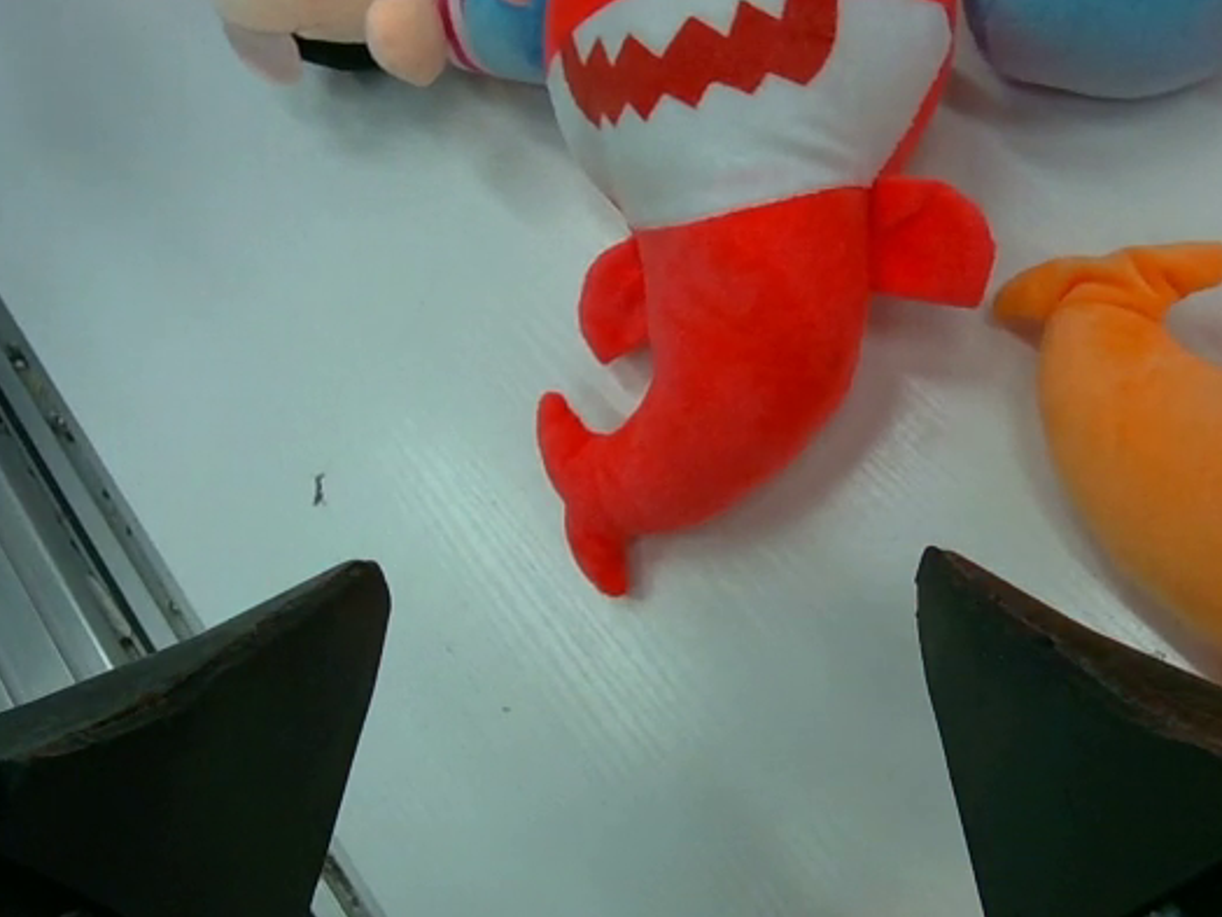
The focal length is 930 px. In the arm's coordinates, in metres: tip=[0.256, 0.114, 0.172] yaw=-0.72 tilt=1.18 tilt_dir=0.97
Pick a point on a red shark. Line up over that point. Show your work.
Red shark: pixel (752, 40)
Going straight down, the gripper lands at: (797, 649)
Offset right in the picture ≈ 0.012 m (measured in the arm's xy plane; from this camera angle, the point appears left of the landing spot)
Offset up in the picture ≈ 0.138 m
Picture right, in the arm's axes = (cos(yaw), sin(yaw)) = (cos(-0.72), sin(-0.72)) = (0.752, -0.659)
Picture up, in the arm's axes = (-sin(yaw), cos(yaw)) = (0.659, 0.752)
Move = offset right × picture right + offset up × picture up = 0.012 × (0.752, -0.659) + 0.138 × (0.659, 0.752) = (0.100, 0.096) m
Goal = tip + move = (0.256, 0.114) + (0.100, 0.096) = (0.356, 0.210) m
Length of the move = √(0.100² + 0.096²) = 0.139 m
Lined up already (within 0.02 m)? 0.139 ≥ 0.02, so no
